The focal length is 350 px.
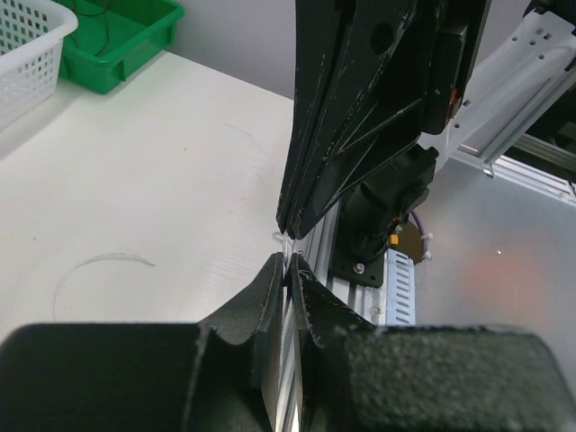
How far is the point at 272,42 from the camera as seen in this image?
645mm

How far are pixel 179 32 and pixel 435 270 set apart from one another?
2.006 ft

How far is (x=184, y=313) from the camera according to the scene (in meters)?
0.350

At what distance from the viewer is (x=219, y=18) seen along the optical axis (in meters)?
0.633

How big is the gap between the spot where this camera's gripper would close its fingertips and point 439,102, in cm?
9.7

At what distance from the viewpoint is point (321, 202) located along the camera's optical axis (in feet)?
0.496

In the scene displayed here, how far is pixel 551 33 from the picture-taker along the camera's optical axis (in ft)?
1.195

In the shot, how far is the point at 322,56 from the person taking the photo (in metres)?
0.132

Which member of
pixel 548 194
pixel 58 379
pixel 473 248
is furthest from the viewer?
pixel 548 194

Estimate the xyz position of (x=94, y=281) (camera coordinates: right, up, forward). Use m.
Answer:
(-0.192, -0.059, 0.344)

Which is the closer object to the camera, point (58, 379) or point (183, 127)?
point (58, 379)

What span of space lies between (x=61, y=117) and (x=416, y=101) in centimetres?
47.6

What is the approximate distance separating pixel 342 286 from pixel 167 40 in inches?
20.42

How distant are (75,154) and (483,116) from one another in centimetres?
47.5

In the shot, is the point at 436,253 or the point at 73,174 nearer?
the point at 73,174

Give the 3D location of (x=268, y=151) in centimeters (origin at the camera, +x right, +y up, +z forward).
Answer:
(-3.2, 10.6, 53.6)

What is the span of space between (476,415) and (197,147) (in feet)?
1.658

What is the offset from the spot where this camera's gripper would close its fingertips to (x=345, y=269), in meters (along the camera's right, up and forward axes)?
(0.070, -0.042, 0.286)

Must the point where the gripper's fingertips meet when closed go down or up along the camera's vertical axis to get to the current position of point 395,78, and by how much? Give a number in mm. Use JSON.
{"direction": "up", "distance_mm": 74}

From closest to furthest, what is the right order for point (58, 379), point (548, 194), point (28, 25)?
point (58, 379) → point (28, 25) → point (548, 194)

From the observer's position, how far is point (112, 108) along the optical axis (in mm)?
495

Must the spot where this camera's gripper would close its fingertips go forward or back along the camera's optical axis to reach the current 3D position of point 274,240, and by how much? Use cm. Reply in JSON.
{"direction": "forward", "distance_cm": 28.9}

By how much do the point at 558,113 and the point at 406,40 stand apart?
249.4 centimetres

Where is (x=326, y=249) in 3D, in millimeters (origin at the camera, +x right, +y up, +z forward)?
(46, -36, 450)

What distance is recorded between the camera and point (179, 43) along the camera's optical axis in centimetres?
67.2

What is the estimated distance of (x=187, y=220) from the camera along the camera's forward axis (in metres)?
0.419

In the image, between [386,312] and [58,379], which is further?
[386,312]
